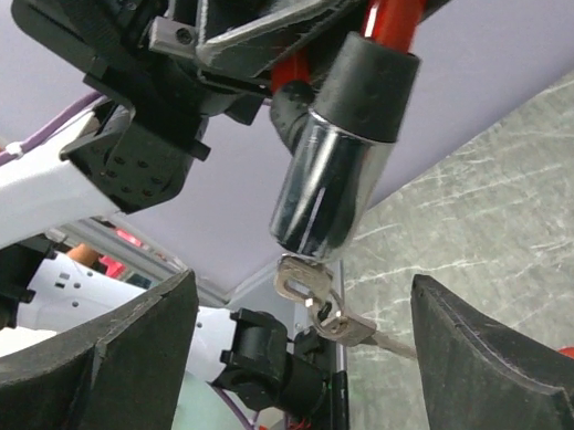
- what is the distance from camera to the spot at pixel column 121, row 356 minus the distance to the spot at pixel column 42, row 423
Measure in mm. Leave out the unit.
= 24
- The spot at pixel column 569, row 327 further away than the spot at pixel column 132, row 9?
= Yes
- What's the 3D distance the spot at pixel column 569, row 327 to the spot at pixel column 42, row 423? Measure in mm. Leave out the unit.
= 431
